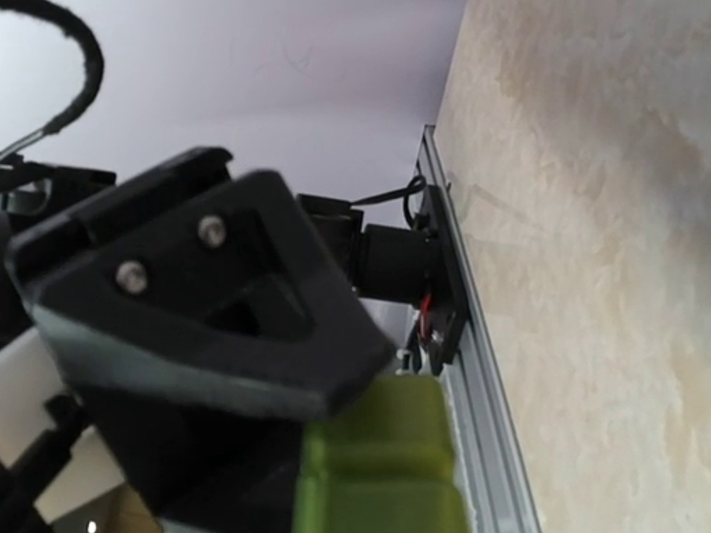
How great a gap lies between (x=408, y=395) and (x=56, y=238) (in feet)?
0.29

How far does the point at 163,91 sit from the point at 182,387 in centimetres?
66.1

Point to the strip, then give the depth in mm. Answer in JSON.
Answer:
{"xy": [380, 496], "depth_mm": 96}

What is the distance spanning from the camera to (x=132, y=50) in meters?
0.70

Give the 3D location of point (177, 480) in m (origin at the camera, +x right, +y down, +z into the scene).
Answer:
(-0.044, 0.053, 0.169)

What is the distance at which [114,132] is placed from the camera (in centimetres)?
76.5

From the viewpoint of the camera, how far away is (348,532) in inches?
3.53

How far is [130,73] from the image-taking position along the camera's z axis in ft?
2.35

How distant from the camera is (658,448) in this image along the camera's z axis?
232mm

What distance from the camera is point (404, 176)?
2.643 ft

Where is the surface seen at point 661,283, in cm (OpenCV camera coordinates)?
(11.2, 0.6, 24.7)

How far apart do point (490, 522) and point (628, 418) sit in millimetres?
158

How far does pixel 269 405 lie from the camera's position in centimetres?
11.6

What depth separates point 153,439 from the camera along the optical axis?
0.535ft

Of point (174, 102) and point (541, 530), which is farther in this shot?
point (174, 102)

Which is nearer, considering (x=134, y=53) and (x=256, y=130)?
(x=134, y=53)
